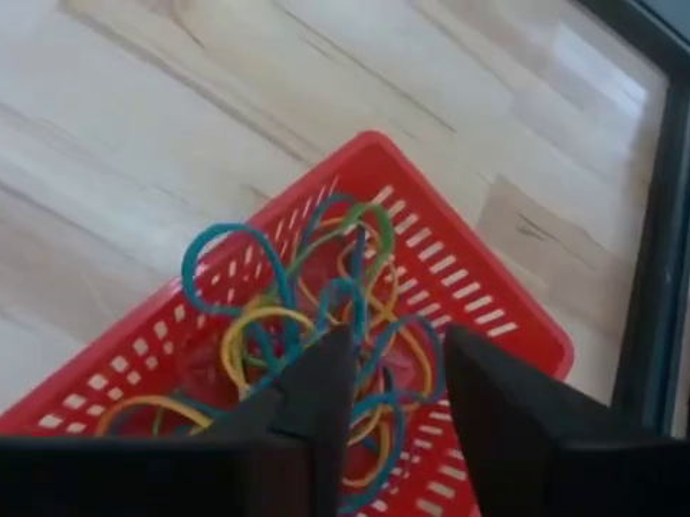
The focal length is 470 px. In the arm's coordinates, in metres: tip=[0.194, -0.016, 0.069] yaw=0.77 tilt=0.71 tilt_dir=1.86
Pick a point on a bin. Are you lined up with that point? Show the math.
Bin: at (512, 323)
Where the gripper would land, going straight down: (298, 360)
Gap right in the image ≈ 0.072 m
Gap up in the image ≈ 0.014 m
Image right, in the arm's axes = (cos(yaw), sin(yaw)) = (cos(0.77), sin(0.77)) = (0.718, 0.696)
Image up, in the arm's axes = (-sin(yaw), cos(yaw)) = (-0.696, 0.718)
Move = gap right × image right + gap up × image up = 0.072 × (0.718, 0.696) + 0.014 × (-0.696, 0.718) = (0.042, 0.060) m
Target = tip + move = (0.194, -0.016) + (0.042, 0.060) = (0.236, 0.044) m
Distance to move = √(0.042² + 0.060²) = 0.073 m
Lined up (within 0.02 m)? 0.073 ≥ 0.02, so no
